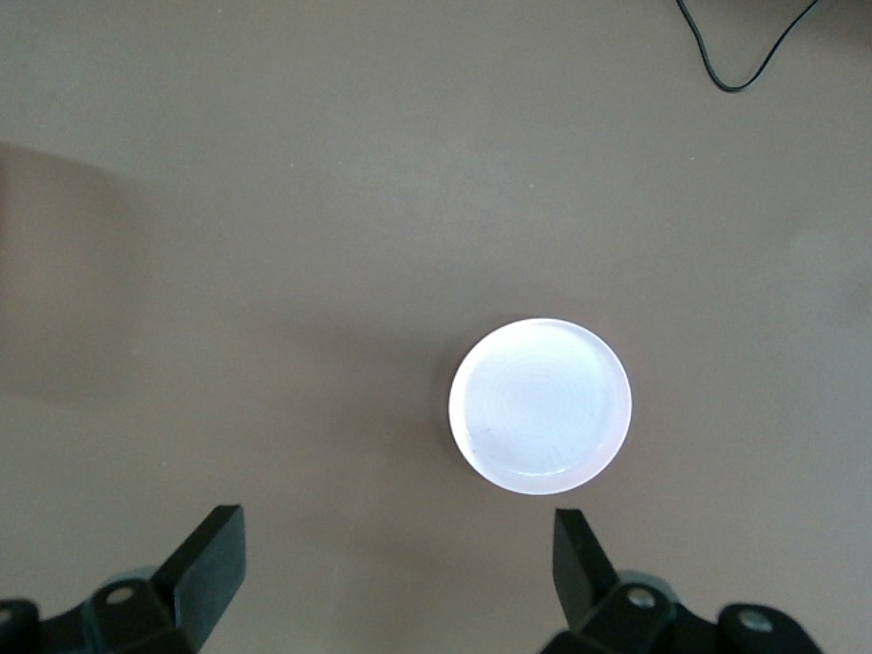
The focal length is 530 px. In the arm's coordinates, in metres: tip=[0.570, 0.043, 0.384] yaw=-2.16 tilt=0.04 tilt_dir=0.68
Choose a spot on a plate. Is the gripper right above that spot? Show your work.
Plate: at (540, 402)
Spot straight below the gripper: (438, 347)
Error right in the image ≈ 0.106 m
Error up in the image ≈ -0.059 m
Image right, in the arm's axes = (cos(yaw), sin(yaw)) = (cos(-2.16), sin(-2.16)) = (-0.556, -0.831)
Image up, in the arm's axes = (-sin(yaw), cos(yaw)) = (0.831, -0.556)
Move = error right * image right + error up * image up = 0.106 * (-0.556, -0.831) + (-0.059) * (0.831, -0.556) = (-0.108, -0.055) m
New position = tip + move = (0.570, 0.043) + (-0.108, -0.055) = (0.462, -0.012) m
Distance to move = sqrt((-0.108)^2 + (-0.055)^2) = 0.121 m
Lined up (within 0.02 m)? 0.121 >= 0.02, so no
